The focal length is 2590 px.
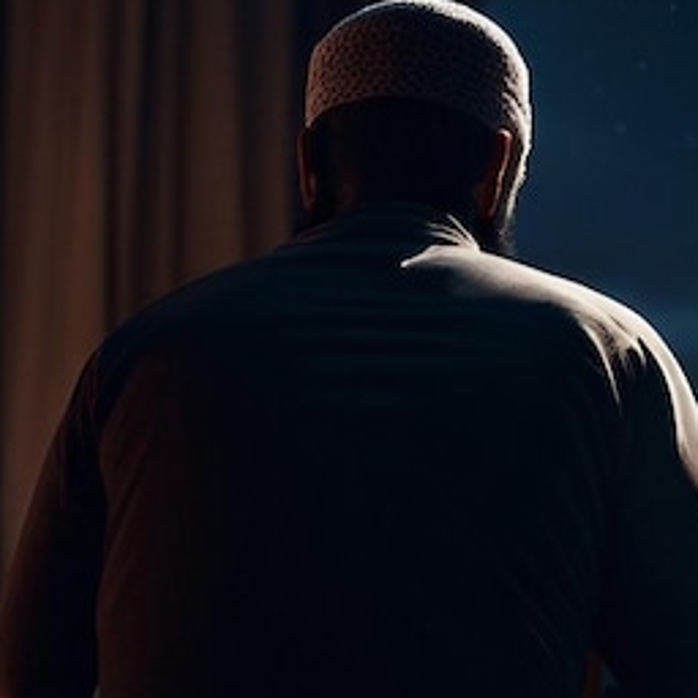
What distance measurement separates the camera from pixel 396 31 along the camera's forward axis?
204 cm

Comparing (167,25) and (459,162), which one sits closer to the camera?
(459,162)

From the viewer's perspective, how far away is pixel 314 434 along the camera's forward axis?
1923 millimetres

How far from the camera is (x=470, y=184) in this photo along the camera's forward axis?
82.8 inches

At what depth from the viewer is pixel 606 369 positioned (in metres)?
1.98

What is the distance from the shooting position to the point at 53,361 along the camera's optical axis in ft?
18.3

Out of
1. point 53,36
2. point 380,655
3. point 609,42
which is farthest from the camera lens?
point 609,42

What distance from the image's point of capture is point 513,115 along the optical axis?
2.11 meters

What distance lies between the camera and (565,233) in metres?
9.49

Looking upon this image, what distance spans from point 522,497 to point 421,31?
386mm

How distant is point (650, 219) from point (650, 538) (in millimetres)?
7626

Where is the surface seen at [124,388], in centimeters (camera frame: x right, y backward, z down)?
(-18, -202, 3)

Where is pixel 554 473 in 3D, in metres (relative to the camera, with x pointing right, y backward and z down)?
(0.15, -1.93, 0.09)

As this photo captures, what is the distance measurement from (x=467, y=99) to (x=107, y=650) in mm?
519

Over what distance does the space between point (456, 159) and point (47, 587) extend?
48 cm

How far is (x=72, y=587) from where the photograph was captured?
213 cm

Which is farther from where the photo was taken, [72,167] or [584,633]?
[72,167]

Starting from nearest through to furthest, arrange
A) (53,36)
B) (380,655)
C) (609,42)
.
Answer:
(380,655)
(53,36)
(609,42)

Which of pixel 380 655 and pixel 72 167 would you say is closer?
pixel 380 655

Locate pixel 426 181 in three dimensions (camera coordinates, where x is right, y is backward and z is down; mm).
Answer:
(62, -2087, -135)

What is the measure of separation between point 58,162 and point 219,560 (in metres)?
3.82

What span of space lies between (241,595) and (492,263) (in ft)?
1.13

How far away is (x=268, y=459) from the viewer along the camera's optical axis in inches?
75.7
